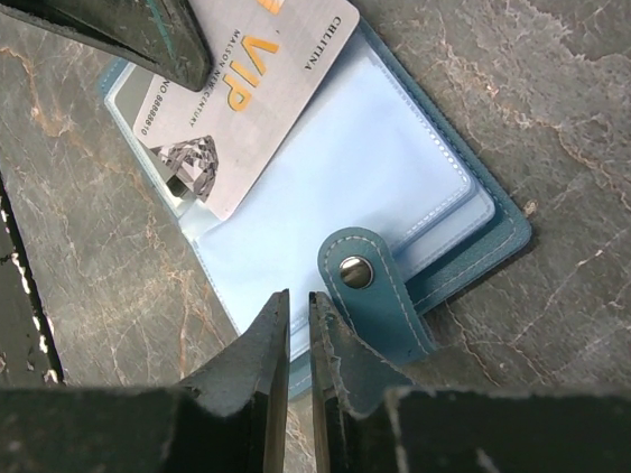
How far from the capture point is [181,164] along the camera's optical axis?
0.180 metres

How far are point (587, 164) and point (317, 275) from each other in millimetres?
81

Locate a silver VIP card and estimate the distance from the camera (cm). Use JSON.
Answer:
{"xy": [250, 99], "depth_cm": 16.2}

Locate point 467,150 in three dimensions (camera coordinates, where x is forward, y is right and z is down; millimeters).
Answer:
(137, 43, -24)

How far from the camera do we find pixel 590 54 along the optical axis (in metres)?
0.128

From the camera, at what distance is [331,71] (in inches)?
5.98

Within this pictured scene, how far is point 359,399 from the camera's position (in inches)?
2.75

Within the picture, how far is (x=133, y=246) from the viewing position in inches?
8.30

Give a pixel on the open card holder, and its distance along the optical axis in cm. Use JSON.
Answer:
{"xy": [488, 241], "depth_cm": 13.3}

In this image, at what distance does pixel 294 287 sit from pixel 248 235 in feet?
0.085

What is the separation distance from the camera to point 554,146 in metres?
0.132

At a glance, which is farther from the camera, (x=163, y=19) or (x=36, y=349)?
(x=36, y=349)

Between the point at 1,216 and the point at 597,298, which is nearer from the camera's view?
the point at 597,298

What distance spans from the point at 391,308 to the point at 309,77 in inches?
2.96

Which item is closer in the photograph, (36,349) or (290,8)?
(290,8)

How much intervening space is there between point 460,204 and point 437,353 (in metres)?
0.048

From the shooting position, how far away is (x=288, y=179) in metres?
0.159

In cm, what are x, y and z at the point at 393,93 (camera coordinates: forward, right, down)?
(14.1, 2.3, -4.1)

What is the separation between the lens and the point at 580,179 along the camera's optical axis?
129mm
